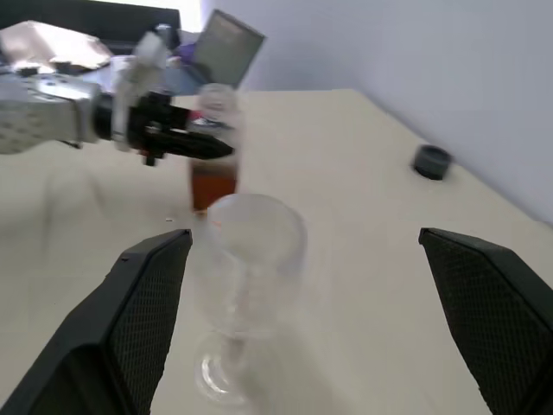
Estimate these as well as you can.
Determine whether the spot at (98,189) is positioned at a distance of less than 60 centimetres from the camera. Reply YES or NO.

YES.

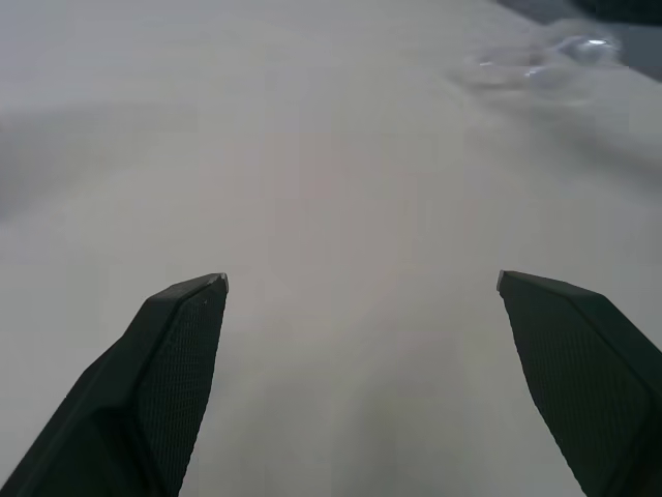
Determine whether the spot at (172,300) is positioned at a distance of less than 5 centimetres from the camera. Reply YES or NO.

NO.

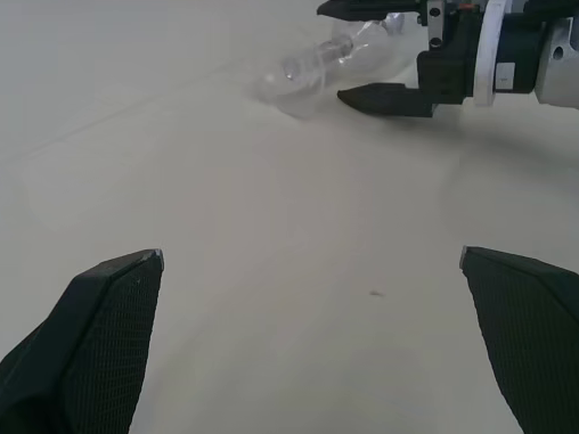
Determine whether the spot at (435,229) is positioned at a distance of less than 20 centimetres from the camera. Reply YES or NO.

NO.

